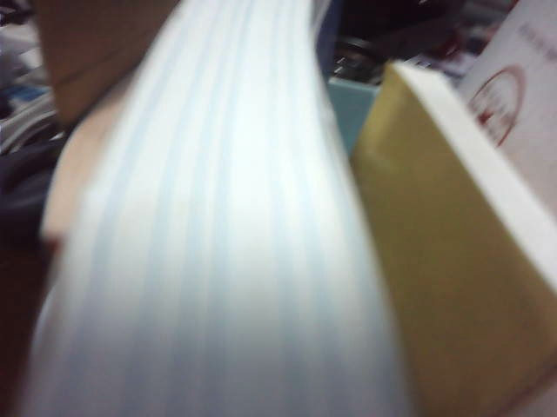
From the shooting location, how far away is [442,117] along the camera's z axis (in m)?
0.137

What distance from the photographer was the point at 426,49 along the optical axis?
0.735 meters

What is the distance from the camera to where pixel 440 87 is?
15.6cm

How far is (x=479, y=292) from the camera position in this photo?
10.4 centimetres

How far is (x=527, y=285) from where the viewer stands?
0.296 feet

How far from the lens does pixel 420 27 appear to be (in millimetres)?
644

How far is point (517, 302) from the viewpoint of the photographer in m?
0.093

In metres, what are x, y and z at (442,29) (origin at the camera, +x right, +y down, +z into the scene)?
(0.299, -0.344, 0.759)

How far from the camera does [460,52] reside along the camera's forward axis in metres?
0.989

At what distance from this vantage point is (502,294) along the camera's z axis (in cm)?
9.7
